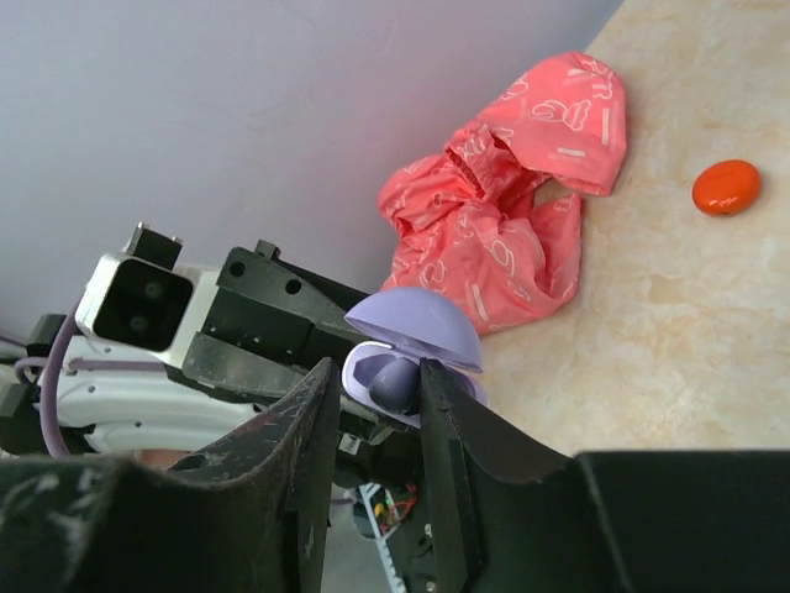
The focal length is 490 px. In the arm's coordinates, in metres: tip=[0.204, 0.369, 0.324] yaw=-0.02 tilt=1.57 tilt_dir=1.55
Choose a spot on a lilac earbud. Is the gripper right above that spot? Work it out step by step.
Lilac earbud: at (395, 386)
Where the gripper would land: (382, 366)
Offset right in the image ≈ 0.003 m
Offset up in the image ≈ -0.008 m
Image right, in the arm's axes = (cos(yaw), sin(yaw)) = (cos(-0.02), sin(-0.02)) = (1.000, -0.020)
Image up, in the arm's axes = (-sin(yaw), cos(yaw)) = (0.020, 1.000)
Move = offset right × image right + offset up × image up = 0.003 × (1.000, -0.020) + (-0.008) × (0.020, 1.000) = (0.003, -0.008) m
Target = tip + move = (0.204, 0.369) + (0.003, -0.008) = (0.207, 0.361) m
Length of the move = √(0.003² + (-0.008)²) = 0.009 m
Lined up (within 0.02 m)? 0.009 < 0.02, so yes
